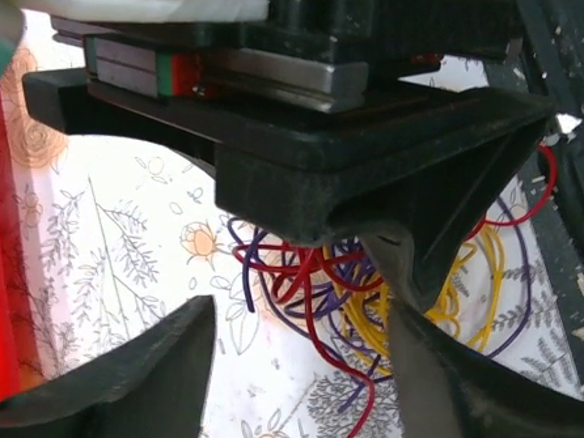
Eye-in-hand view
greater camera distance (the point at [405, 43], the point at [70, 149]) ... the point at [70, 149]
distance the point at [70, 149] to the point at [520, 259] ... 236 millimetres
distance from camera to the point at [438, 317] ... 224 millimetres
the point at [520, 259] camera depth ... 221 millimetres
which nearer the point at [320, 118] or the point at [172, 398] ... the point at [320, 118]
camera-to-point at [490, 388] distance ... 81 millimetres
